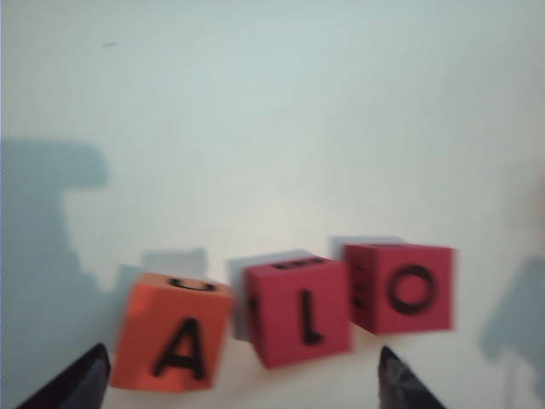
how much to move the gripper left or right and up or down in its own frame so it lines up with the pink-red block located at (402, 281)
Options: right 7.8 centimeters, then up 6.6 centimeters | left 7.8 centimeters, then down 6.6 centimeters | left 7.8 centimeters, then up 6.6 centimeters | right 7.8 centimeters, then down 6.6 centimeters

right 7.8 centimeters, then down 6.6 centimeters

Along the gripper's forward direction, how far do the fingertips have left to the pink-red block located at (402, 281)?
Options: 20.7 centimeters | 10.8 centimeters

10.8 centimeters

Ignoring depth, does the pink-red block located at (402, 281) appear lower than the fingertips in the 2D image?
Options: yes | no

no

